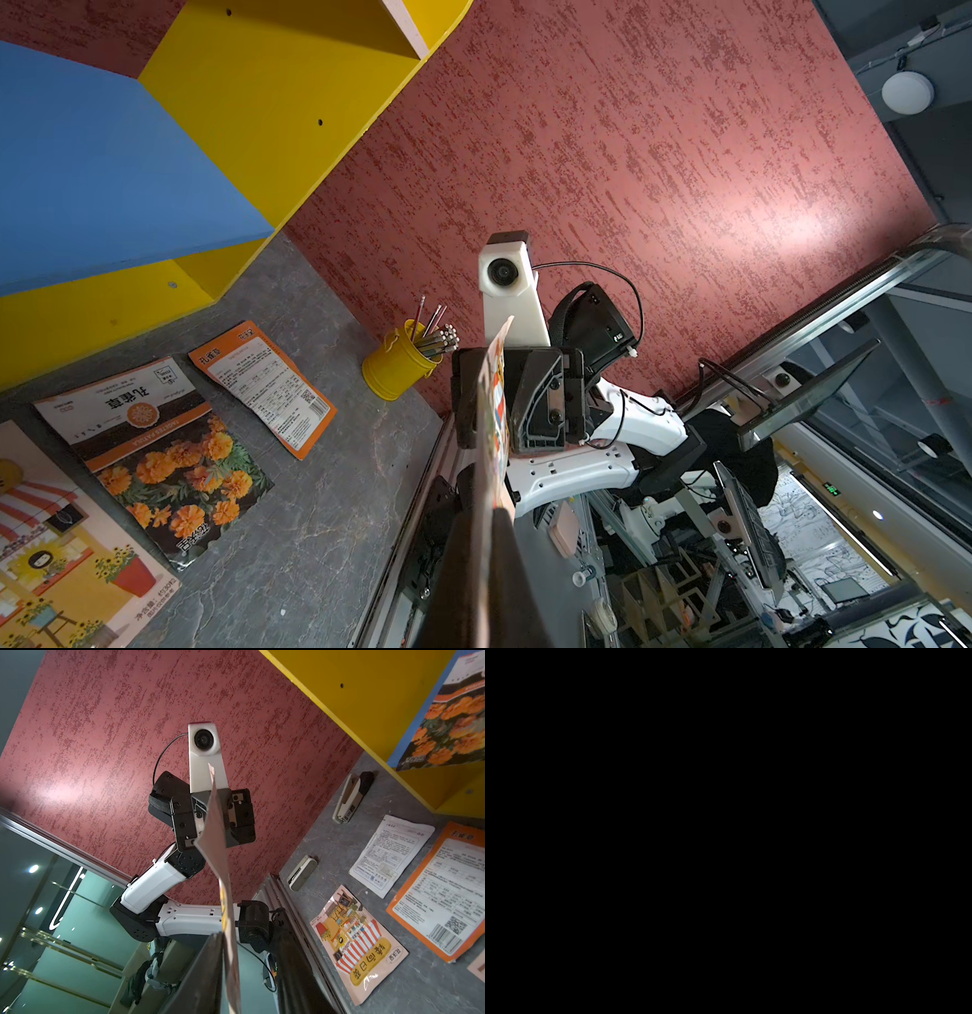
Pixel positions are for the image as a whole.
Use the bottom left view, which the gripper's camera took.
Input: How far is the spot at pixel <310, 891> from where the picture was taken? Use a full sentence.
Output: Along the camera's viewing axis, the spot at pixel <310, 891> is 545 mm out.
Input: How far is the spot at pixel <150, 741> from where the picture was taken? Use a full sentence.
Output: Seen from the camera, the spot at pixel <150, 741> lies at a depth of 658 mm.
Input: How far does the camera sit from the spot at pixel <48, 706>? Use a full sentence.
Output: The camera sees the spot at pixel <48, 706> at a depth of 609 mm.
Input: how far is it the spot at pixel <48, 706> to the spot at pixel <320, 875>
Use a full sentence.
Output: Measured in 3D, the distance from the spot at pixel <48, 706> to the spot at pixel <320, 875> is 911 mm.
